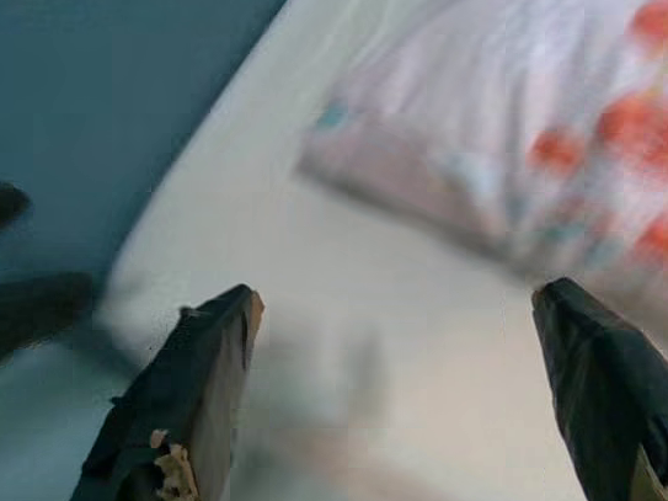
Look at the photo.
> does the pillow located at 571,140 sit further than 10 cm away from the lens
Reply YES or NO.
YES.
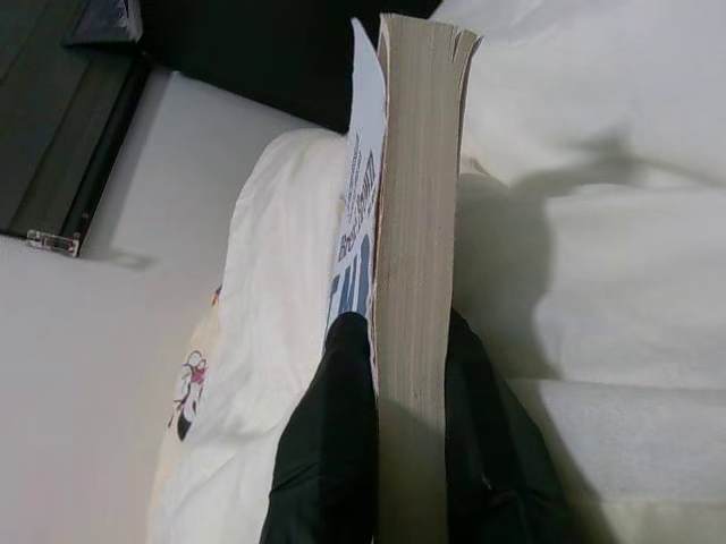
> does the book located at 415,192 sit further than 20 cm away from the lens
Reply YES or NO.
NO.
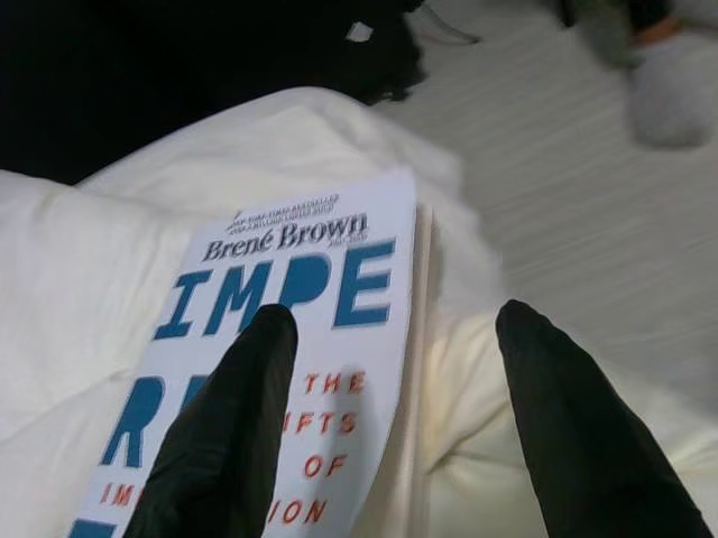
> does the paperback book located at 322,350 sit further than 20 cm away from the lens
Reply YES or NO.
NO.
